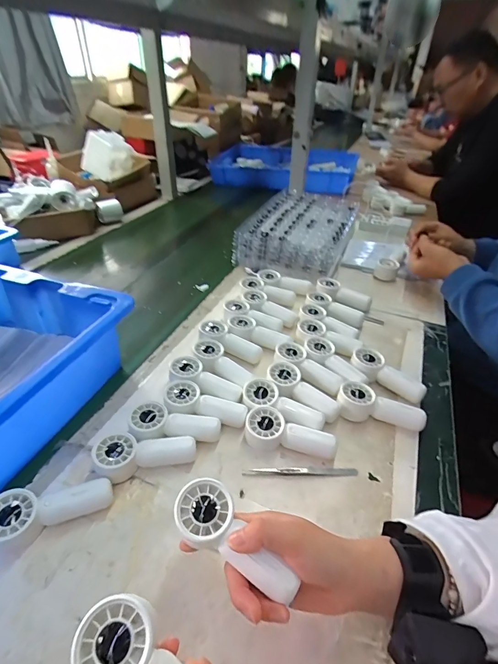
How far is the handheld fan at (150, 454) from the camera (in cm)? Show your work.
Edge pixels: (93, 468), (194, 439)
Real size parallel to the image plane: about 12.1 cm
Size in pixels = sqrt((194 - 93)^2 + (468 - 439)^2) = 105 px
Focal length: about 350 px
Depth = focal length * real size / size in pixels = 350 * 12.1 / 105 = 40.3 cm
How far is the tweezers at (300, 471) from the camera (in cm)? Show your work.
Edge pixels: (244, 471), (358, 472)
Real size parallel to the image plane: about 13.3 cm
Size in pixels = sqrt((358 - 244)^2 + (472 - 471)^2) = 114 px
Depth = focal length * real size / size in pixels = 350 * 13.3 / 114 = 40.8 cm
